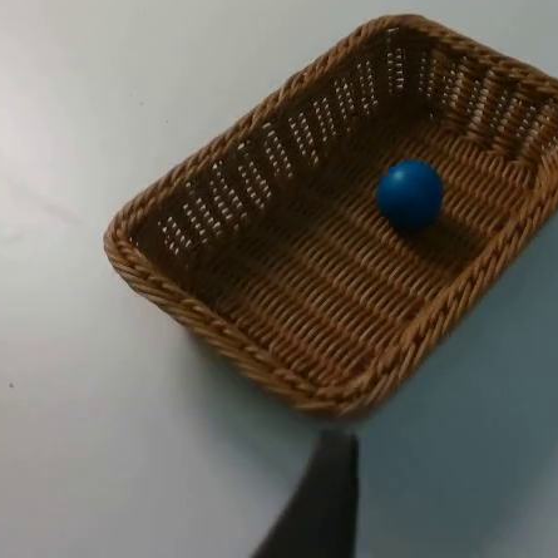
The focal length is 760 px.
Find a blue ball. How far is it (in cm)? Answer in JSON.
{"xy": [410, 188], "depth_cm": 48.9}
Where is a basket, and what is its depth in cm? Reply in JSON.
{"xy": [260, 243], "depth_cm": 51.3}
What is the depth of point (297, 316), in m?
0.479
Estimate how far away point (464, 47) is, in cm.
54.4
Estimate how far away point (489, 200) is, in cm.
53.4
